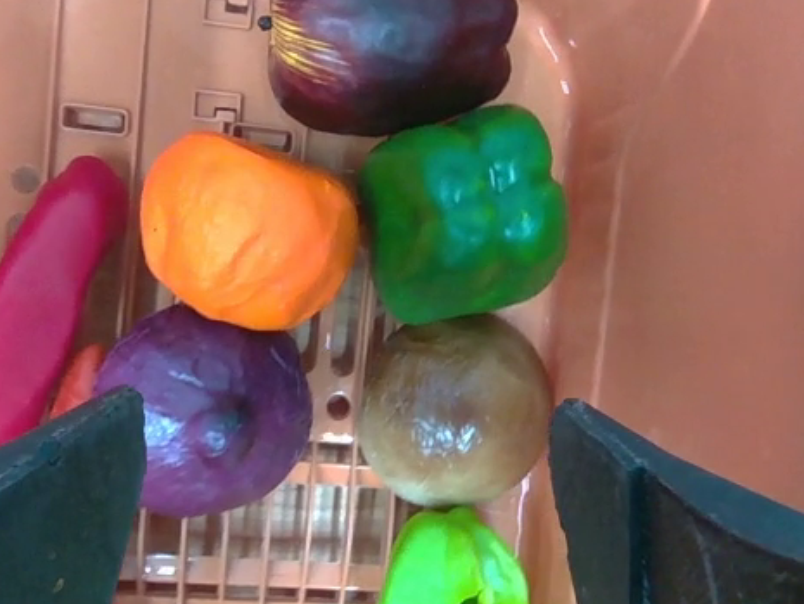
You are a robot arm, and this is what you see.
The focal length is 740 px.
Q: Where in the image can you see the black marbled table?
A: No black marbled table in view, so I can't say.
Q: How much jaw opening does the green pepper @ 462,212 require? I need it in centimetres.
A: About 6.7 cm.
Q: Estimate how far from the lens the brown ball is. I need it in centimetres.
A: About 27.1 cm.
